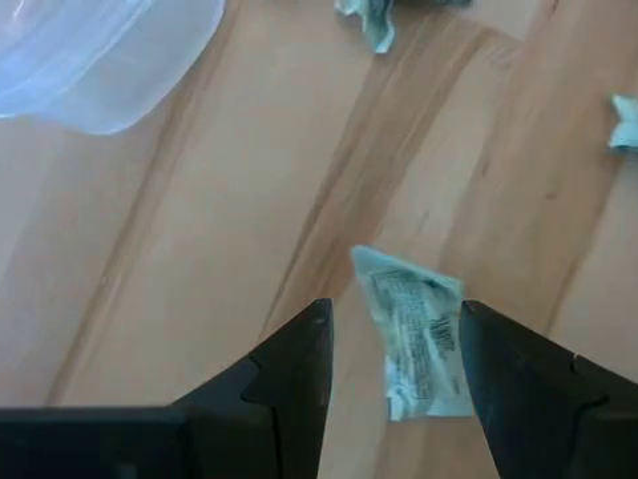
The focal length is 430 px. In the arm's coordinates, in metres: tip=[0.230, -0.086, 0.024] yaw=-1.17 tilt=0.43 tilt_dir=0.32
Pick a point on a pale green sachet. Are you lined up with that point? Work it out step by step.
Pale green sachet: pixel (412, 294)
Where the gripper would land: (389, 311)
Error right in the picture ≈ 0.007 m
Error up in the picture ≈ 0.004 m
Picture right, in the arm's axes = (cos(yaw), sin(yaw)) = (cos(-1.17), sin(-1.17)) = (0.390, -0.921)
Picture up, in the arm's axes = (-sin(yaw), cos(yaw)) = (0.921, 0.390)
Move = error right * picture right + error up * picture up = 0.007 * (0.390, -0.921) + 0.004 * (0.921, 0.390) = (0.006, -0.005) m
New position = tip + move = (0.230, -0.086) + (0.006, -0.005) = (0.236, -0.091) m
Length of the move = sqrt(0.006^2 + (-0.005)^2) = 0.008 m
Lined up (within 0.02 m)? 0.008 < 0.02, so yes
